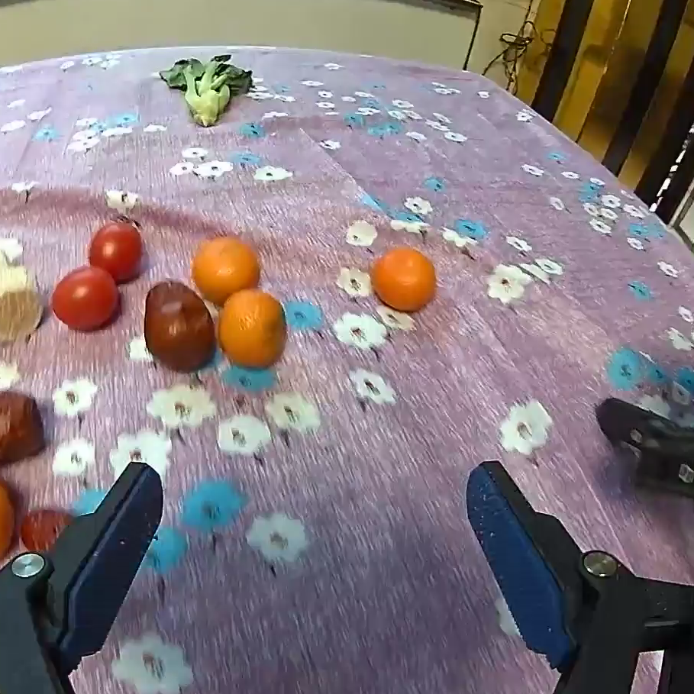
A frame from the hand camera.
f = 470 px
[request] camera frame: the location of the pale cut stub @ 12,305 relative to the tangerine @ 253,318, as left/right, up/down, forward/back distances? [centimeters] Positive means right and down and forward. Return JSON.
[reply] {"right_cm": -11.6, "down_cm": -0.8, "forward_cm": -0.4}
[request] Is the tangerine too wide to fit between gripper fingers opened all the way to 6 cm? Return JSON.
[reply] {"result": false}
